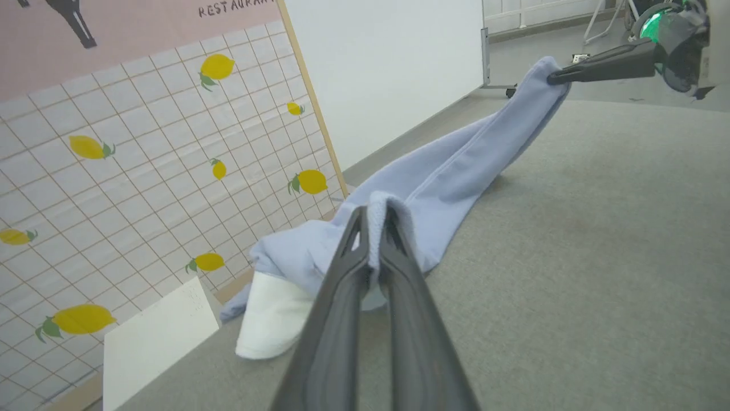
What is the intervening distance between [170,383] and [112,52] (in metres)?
0.55

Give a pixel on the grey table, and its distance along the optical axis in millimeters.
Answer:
(571, 257), 221 millimeters

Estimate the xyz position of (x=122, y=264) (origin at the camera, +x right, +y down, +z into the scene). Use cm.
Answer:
(-50.5, 14.4, 56.1)

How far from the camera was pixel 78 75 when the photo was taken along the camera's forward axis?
44.4cm

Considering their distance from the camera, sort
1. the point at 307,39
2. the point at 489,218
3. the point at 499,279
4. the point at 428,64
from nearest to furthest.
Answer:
the point at 499,279 → the point at 489,218 → the point at 307,39 → the point at 428,64

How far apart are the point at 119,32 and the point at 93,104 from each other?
13.3cm

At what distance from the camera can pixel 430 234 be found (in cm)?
27.0

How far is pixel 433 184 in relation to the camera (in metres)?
0.30

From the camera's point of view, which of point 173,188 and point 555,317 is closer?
point 555,317

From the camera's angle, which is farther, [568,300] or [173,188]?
[173,188]

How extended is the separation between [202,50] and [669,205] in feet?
2.45

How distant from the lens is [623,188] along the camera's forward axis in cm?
27.1

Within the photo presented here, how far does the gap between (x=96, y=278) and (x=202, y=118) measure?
0.39m

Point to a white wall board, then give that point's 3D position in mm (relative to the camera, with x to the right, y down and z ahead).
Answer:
(387, 73), at (90, -484, 1099)

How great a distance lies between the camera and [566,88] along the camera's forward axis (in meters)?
0.27

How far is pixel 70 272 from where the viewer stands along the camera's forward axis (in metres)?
0.51

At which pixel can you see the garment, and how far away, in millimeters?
(456, 166), 298 millimeters

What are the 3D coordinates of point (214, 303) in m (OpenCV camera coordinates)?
(-0.353, 0.253, 0.643)

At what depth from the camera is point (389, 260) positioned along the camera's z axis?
0.08 m

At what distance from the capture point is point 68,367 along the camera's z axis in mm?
540
